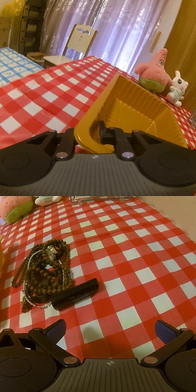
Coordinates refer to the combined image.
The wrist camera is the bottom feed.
(1) Find the true width of the black tube located at (76, 294). (Unit: mm) Number only.
Solution: 23
(2) Distance of the black tube located at (76, 294) from the lens? (Unit: mm) Number only.
Solution: 199
(3) What is the longest measurement of the black tube located at (76, 294)? (Unit: mm) Number only.
Solution: 78
